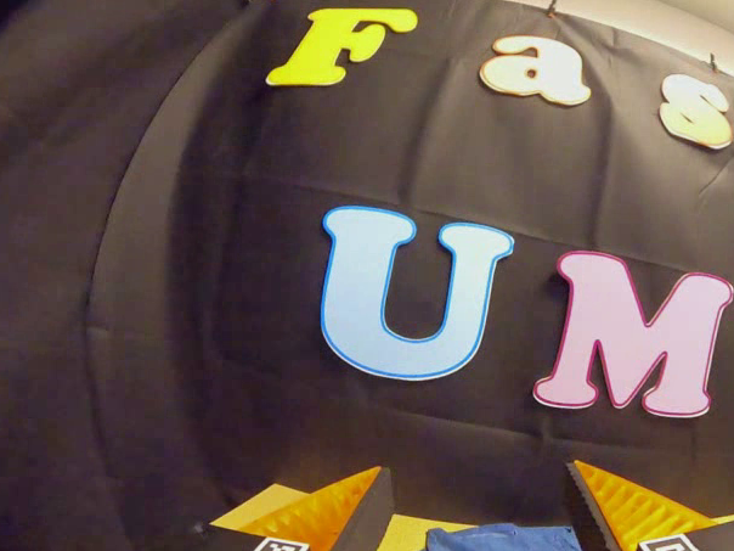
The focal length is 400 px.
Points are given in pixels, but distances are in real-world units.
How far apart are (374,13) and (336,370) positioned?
792 millimetres

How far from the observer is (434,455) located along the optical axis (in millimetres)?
574

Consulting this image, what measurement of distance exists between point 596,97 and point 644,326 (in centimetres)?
46.1

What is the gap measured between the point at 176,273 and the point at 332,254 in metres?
0.30

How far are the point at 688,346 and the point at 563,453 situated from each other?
0.981 feet

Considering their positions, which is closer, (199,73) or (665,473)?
(665,473)

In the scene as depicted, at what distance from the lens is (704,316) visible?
17.63 inches

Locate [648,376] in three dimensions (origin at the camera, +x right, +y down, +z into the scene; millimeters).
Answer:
(441, 183, 482)

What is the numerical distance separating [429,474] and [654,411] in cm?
41.0

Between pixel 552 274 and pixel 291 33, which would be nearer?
pixel 552 274

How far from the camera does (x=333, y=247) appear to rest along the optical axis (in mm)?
615

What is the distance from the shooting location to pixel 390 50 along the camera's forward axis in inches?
24.72

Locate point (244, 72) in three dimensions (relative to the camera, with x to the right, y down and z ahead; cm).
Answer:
(-29.3, -48.3, 70.5)

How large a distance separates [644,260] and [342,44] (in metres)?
0.72

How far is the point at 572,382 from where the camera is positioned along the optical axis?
0.52 m

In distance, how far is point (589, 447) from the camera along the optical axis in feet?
1.69

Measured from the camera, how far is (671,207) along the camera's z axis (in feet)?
1.59

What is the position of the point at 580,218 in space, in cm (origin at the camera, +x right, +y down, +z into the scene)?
(32.1, -10.7, 52.6)

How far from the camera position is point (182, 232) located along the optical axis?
2.182ft

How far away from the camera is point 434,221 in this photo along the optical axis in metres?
0.58
